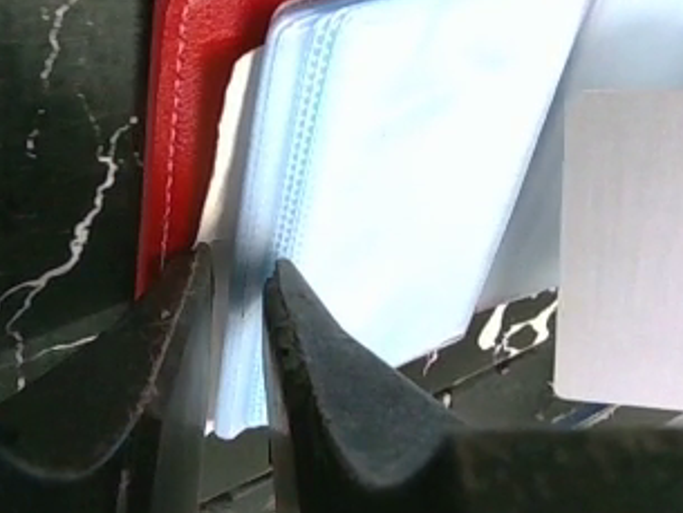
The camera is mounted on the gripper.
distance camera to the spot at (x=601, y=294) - 8 inches
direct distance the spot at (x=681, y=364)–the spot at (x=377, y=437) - 5 inches
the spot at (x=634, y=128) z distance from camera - 7 inches
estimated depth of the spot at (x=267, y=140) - 5 inches
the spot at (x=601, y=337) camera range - 8 inches
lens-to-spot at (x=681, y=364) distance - 8 inches
